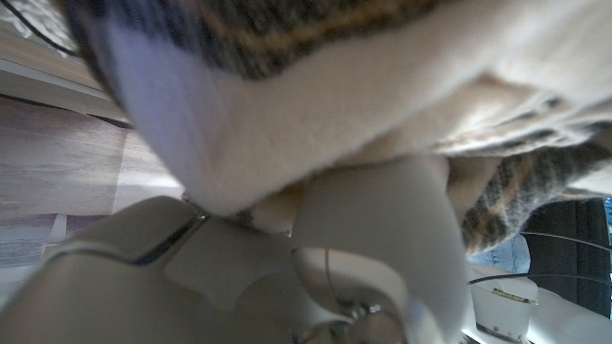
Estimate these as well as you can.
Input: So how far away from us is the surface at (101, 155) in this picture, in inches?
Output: The depth is 15.6 inches.
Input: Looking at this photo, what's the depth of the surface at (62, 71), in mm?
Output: The depth is 327 millimetres.
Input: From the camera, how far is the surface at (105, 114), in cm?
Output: Approximately 39.7 centimetres.
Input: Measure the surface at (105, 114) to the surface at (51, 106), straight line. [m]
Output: Around 0.066 metres.
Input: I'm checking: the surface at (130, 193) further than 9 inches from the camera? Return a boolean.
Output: true
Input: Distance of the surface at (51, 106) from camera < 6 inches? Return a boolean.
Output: false
